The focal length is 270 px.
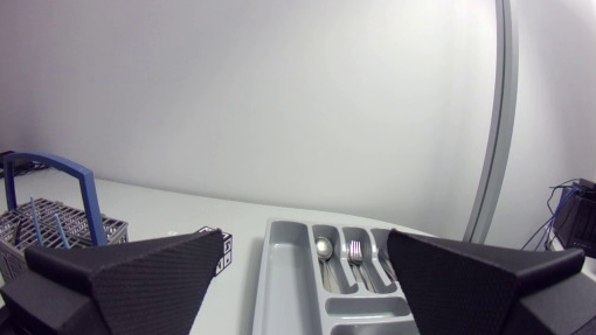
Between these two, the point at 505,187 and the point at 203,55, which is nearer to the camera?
the point at 203,55

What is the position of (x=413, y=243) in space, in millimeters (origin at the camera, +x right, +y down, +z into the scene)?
(38, 26, 81)

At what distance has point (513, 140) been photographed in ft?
2.578

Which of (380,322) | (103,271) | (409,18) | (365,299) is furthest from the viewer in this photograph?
(409,18)

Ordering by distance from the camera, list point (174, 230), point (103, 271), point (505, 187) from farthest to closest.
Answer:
point (505, 187)
point (174, 230)
point (103, 271)

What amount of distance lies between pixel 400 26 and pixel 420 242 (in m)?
0.845

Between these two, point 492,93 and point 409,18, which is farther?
point 492,93

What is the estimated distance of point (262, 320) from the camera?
0.945 feet

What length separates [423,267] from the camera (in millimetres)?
72

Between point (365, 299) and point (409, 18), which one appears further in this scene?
point (409, 18)

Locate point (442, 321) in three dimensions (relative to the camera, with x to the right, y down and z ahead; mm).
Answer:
(41, 45, 59)

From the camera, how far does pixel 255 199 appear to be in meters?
0.820

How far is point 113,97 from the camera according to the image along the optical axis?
2.393 feet

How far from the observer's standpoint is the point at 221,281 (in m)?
0.404

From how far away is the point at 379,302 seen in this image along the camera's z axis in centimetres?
34.1

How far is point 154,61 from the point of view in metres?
0.713

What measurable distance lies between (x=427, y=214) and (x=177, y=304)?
0.935 meters

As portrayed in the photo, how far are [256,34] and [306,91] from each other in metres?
0.233

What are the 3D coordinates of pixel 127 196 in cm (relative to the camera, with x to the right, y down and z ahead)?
(-51.5, 8.7, 68.3)

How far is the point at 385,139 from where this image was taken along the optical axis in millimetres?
794

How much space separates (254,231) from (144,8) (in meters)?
0.806

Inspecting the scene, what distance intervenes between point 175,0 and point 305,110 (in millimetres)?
571

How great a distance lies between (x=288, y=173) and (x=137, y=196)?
473 millimetres
